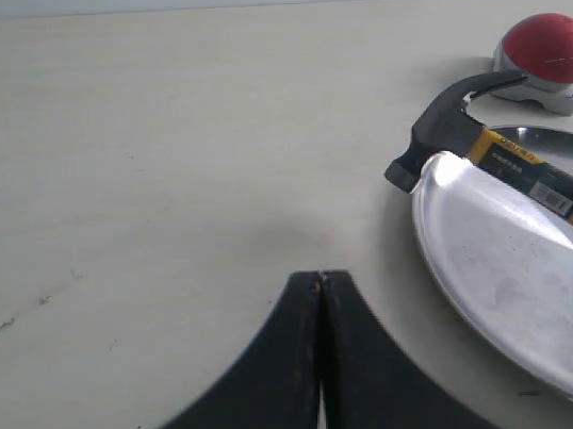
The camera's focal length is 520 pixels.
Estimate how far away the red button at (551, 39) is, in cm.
53.6
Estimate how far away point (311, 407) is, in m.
0.069
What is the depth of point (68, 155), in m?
0.403
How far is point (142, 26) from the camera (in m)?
0.553
